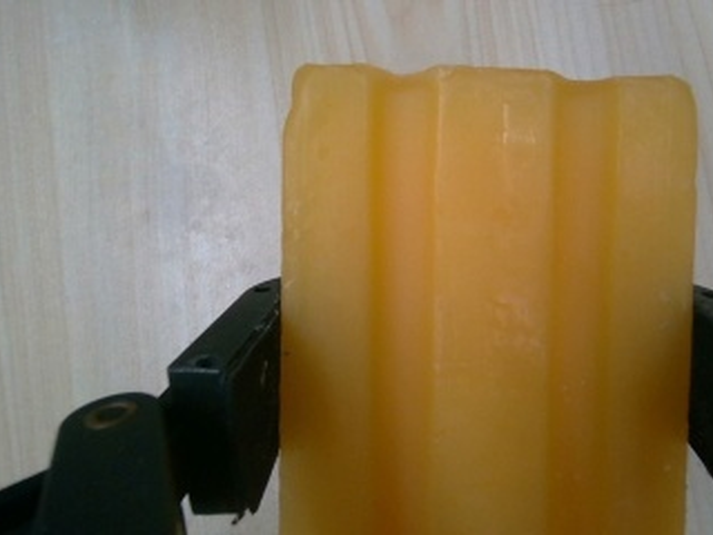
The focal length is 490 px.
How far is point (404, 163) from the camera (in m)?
0.077
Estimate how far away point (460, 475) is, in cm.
7.5
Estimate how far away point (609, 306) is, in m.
0.076
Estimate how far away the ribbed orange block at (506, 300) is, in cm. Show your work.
Actual span ≈ 6.5 cm
Edge pixels: (284, 300), (689, 300)
Span in the image = 689 - 284 = 405 px
Distance from the camera = focal length · actual span / span in the image = 490 · 6.5 / 405 = 7.9 cm
